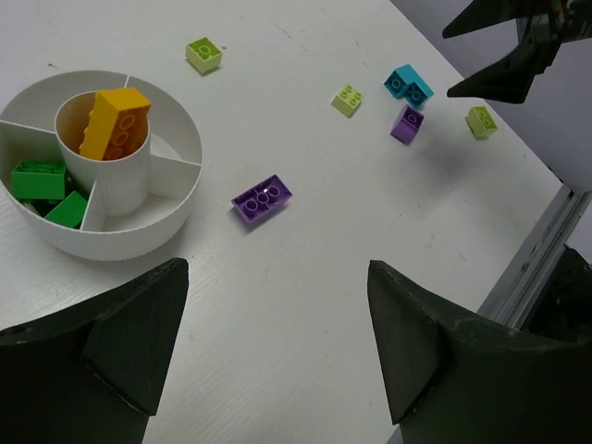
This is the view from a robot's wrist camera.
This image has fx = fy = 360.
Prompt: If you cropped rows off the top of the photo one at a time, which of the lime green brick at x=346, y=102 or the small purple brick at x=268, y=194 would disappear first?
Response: the lime green brick

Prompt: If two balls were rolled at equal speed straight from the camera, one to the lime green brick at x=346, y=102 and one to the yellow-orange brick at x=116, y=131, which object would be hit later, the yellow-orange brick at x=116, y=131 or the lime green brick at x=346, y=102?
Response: the lime green brick

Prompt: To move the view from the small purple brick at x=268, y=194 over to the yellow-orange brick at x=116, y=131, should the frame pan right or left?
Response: left

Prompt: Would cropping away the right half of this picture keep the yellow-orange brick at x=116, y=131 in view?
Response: yes

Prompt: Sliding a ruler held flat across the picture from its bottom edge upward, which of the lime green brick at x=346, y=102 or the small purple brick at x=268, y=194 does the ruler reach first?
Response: the small purple brick

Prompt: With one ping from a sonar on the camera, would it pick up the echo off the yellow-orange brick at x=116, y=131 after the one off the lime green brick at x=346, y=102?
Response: no

